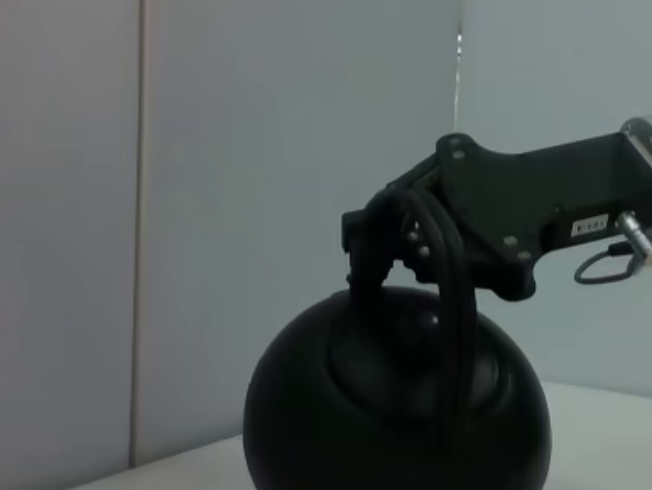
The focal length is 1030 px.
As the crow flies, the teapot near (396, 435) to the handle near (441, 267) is 6.4 cm.
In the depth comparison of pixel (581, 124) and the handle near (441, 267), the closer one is the handle near (441, 267).
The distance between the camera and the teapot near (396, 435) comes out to 37.7 cm.
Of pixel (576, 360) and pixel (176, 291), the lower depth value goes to pixel (176, 291).
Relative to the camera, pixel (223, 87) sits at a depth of 68.4 cm.
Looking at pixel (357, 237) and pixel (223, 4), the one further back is pixel (223, 4).
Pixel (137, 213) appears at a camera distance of 63.1 cm.
